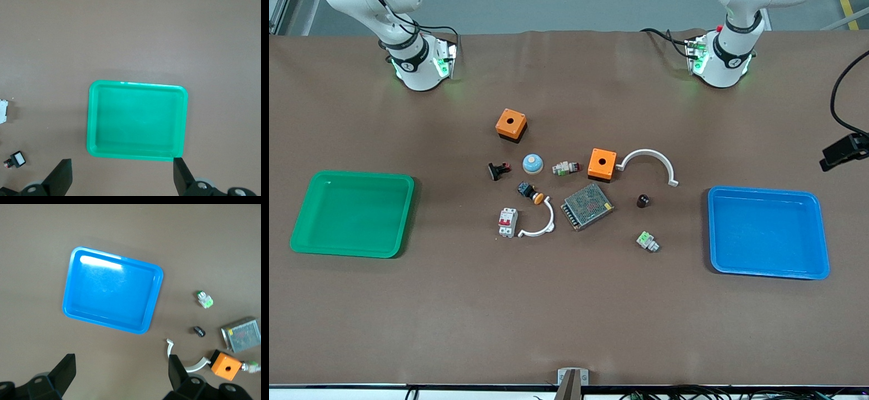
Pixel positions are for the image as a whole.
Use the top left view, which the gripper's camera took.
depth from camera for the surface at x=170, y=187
Depth: 62.2 cm.
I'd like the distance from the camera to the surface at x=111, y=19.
About 58.5 cm from the camera.
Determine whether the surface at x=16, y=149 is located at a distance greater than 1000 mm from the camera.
no
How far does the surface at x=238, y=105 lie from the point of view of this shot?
It's about 60.1 cm away.
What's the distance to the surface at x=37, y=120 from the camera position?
The depth is 61.0 cm.
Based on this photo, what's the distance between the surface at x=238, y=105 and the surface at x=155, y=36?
It's about 38.4 cm.
